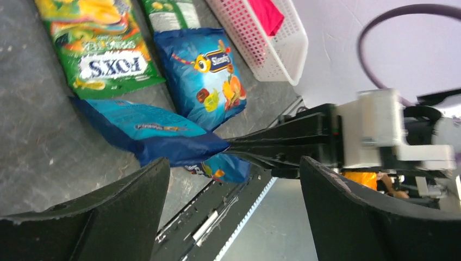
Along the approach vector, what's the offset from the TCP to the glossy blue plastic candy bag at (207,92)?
Roughly 24.3cm.

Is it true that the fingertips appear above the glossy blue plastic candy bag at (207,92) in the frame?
No.

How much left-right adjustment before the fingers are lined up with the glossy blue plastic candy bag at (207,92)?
About 4.5cm to the left.

